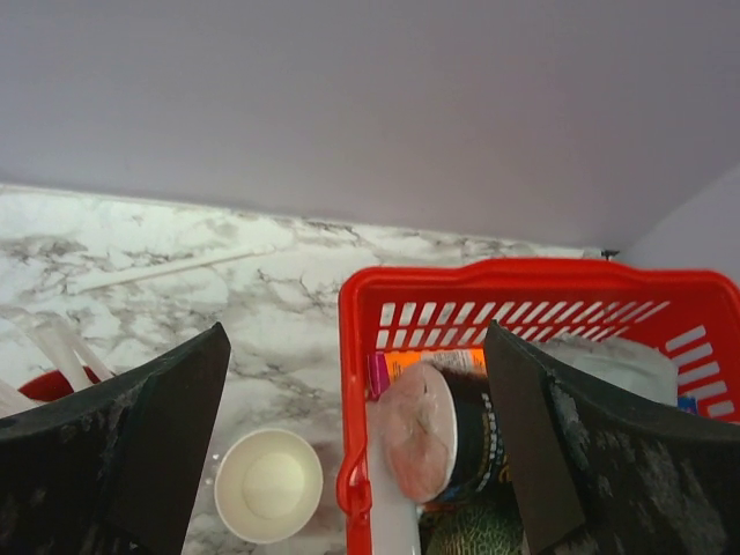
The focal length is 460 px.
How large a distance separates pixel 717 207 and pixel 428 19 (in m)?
0.396

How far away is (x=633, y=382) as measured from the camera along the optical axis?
13.56 inches

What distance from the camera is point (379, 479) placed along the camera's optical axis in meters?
0.370

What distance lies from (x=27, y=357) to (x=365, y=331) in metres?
0.387

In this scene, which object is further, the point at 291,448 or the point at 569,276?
the point at 291,448

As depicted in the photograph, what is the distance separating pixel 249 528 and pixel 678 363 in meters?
0.391

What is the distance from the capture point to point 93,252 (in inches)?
21.39

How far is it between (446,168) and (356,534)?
39.0cm

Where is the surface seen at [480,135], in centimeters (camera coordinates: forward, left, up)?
(46.8, -11.1, 14.9)

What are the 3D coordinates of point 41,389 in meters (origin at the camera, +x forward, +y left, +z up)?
(0.334, 0.248, -0.081)

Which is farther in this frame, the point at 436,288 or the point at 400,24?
the point at 400,24

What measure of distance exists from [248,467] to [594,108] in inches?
17.85

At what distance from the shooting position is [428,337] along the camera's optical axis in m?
0.401

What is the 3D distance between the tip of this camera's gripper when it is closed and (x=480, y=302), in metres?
0.219

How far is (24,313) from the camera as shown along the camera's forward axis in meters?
0.501

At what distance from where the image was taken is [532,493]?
10.7 cm

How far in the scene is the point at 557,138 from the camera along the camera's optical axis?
1.532 ft

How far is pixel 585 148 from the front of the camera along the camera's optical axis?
1.566ft

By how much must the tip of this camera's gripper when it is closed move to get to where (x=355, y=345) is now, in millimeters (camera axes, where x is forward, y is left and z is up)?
(143, 5, -22)

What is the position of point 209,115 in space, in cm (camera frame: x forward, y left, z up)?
(45.8, 16.6, 16.7)

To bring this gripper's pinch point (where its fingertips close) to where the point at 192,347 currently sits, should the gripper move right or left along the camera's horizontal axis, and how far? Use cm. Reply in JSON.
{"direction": "left", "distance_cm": 4.4}

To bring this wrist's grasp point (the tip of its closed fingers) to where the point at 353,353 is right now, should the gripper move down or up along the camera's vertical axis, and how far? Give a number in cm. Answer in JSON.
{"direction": "down", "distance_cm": 2.7}

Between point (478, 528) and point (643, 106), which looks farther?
point (643, 106)

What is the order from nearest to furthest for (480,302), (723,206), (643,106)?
(480,302) → (643,106) → (723,206)

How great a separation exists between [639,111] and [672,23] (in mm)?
91

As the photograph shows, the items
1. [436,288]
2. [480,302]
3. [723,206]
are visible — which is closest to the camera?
[436,288]

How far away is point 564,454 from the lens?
8.9 centimetres
